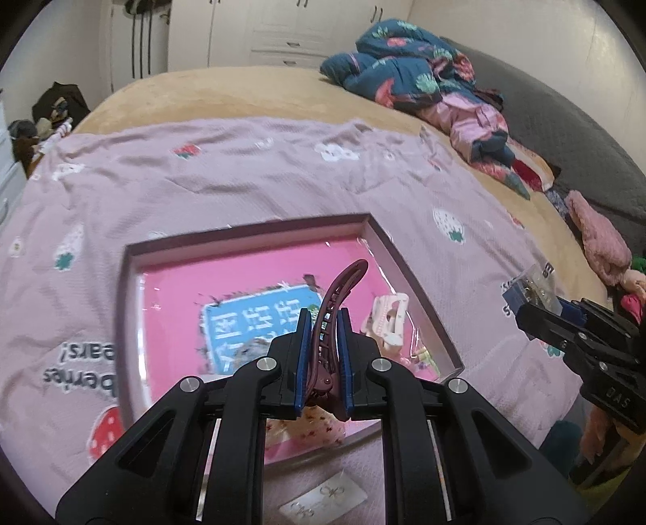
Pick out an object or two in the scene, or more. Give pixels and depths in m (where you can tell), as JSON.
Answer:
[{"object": "dark maroon hair clip", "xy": [337, 299], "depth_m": 0.138}, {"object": "shallow pink-lined box", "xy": [121, 291], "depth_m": 0.179}, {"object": "blue card", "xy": [259, 327], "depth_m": 0.225}, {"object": "small earring card", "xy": [327, 499]}]

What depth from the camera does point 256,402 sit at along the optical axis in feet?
0.203

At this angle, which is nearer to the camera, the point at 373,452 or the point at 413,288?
the point at 373,452

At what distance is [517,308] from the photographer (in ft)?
0.393

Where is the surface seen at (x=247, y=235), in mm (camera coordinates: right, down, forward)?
(-84, -25, 268)

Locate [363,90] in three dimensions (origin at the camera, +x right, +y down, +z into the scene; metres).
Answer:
(0.188, -0.760, 0.935)

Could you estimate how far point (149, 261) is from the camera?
8.90 inches

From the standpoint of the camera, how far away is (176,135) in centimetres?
39.8

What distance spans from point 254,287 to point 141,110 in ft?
2.468

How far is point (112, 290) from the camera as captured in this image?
0.192m

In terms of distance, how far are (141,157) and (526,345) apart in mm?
708

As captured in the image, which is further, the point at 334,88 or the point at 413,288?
the point at 334,88

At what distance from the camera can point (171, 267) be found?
0.241 metres

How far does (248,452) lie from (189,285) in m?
0.227

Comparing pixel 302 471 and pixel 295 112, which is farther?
pixel 295 112

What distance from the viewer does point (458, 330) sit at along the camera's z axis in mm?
269

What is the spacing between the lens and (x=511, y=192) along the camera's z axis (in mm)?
680

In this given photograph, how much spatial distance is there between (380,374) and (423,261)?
0.282m
